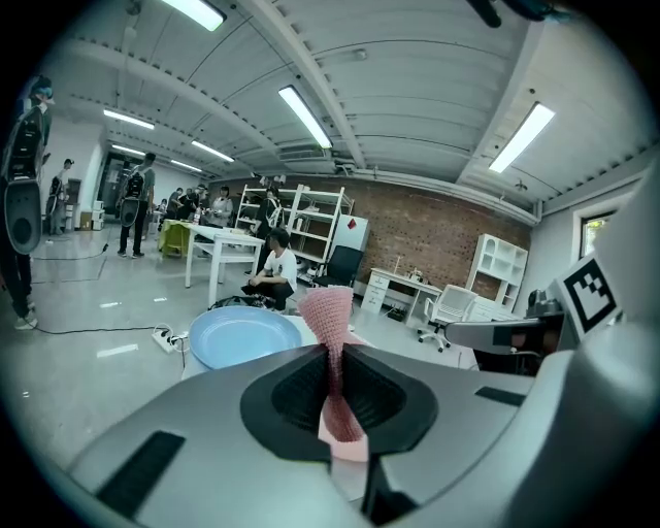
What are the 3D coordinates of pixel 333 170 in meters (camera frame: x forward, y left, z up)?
(3.123, -0.053, 2.138)

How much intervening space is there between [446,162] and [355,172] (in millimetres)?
1692

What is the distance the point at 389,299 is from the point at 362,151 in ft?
9.439

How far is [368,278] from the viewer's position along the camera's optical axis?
3.083 metres

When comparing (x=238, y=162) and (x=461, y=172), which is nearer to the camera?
(x=461, y=172)

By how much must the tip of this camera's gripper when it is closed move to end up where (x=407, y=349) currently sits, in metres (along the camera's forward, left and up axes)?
(1.539, -0.915, -0.934)

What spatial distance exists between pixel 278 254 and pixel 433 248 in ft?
8.744

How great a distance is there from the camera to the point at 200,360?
0.626ft

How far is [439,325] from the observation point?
1.892 meters

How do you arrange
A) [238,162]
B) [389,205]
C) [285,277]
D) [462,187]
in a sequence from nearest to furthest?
[285,277] < [462,187] < [389,205] < [238,162]

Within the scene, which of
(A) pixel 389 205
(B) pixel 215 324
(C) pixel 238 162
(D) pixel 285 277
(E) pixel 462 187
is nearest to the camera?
(B) pixel 215 324

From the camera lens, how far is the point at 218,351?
270mm

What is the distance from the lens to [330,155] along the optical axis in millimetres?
2805

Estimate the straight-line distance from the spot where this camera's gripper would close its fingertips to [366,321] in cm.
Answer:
225.7

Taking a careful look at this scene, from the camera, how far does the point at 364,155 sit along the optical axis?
265.8 centimetres

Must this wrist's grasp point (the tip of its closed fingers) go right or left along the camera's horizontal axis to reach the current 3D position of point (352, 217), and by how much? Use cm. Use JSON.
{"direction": "right", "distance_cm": 35.2}

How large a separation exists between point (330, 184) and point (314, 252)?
64.58 inches

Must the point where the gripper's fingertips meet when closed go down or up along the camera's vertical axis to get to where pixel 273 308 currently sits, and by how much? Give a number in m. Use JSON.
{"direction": "down", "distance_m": 0.411}

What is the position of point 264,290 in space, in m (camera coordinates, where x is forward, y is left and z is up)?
(1.536, 0.690, -0.239)

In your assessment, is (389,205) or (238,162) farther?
(238,162)

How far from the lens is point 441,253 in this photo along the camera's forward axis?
2542 mm

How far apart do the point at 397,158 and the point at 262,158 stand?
3.421m

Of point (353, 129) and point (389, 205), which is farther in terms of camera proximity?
point (389, 205)

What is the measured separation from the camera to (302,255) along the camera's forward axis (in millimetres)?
3036

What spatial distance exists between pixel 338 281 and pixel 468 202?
2.902m

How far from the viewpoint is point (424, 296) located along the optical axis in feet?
8.097

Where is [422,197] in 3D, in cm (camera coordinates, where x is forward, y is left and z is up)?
(264.4, -177.3, 136.4)
